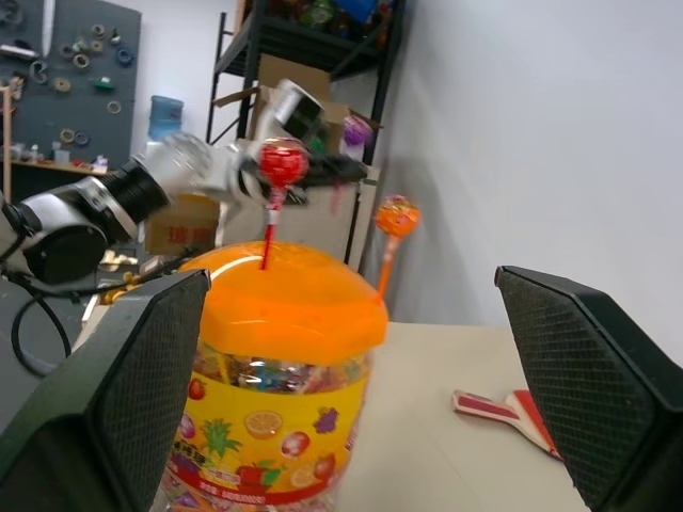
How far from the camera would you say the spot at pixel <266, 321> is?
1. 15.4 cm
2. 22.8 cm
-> 2. 22.8 cm
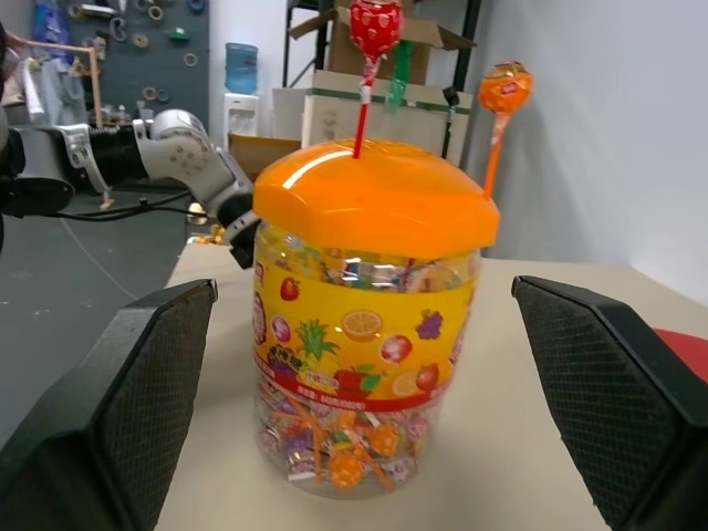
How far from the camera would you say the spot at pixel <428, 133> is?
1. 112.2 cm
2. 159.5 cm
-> 1. 112.2 cm
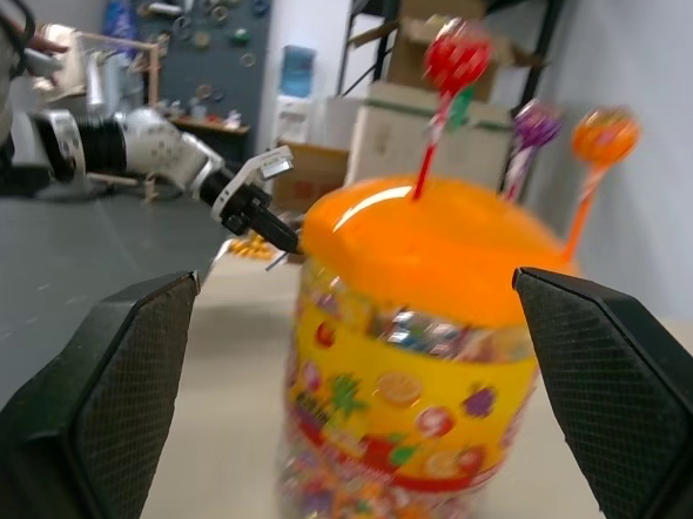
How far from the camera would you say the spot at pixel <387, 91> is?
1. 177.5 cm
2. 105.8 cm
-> 2. 105.8 cm
